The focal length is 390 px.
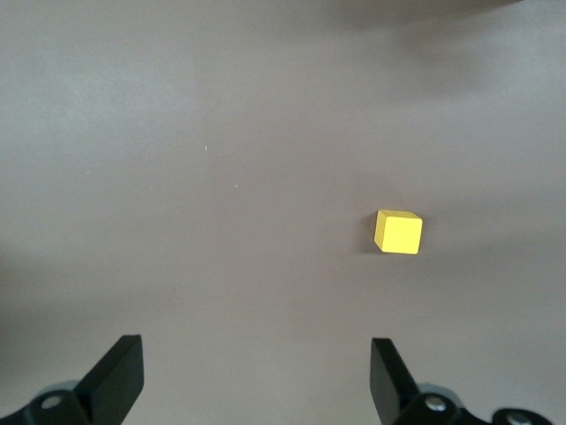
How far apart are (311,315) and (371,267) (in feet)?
0.386

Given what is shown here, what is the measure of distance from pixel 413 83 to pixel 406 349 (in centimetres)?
39.9

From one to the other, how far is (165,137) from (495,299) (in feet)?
1.782

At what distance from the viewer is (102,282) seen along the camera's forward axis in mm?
590

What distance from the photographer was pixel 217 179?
1.823ft

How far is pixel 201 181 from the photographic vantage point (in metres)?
0.556

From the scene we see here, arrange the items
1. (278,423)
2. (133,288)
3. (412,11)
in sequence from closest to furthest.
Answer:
(412,11), (133,288), (278,423)

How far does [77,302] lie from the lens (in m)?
0.597

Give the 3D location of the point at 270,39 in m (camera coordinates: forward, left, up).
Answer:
(0.516, 0.016, 0.231)

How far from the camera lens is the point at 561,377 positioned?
61.0 centimetres

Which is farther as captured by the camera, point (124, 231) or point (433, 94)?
point (124, 231)

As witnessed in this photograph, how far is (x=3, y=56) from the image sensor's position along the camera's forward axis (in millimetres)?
525

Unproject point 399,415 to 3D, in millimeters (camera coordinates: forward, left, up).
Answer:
(106, -32, -55)

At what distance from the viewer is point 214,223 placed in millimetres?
569

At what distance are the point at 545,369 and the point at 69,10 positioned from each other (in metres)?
0.873

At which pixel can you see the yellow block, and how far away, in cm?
(398, 233), 51.7 cm

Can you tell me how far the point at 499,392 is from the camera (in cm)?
61.8

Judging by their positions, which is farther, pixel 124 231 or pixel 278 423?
pixel 278 423
